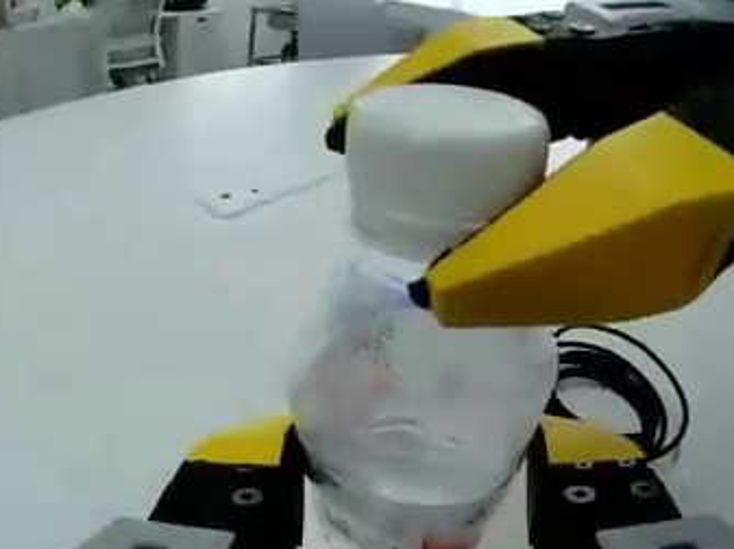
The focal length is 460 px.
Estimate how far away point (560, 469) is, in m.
0.080
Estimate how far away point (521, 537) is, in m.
0.189
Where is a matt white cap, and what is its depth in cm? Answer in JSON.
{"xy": [447, 147], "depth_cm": 6.0}
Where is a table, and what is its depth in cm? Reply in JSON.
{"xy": [33, 336], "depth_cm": 23.3}
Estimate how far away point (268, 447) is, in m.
0.089
